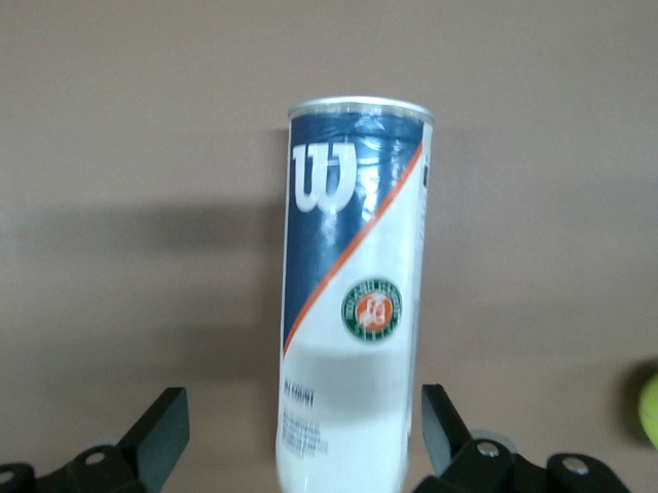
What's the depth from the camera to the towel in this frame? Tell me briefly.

I can't spot any towel.

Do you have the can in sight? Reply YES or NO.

YES

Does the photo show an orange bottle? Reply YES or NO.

NO

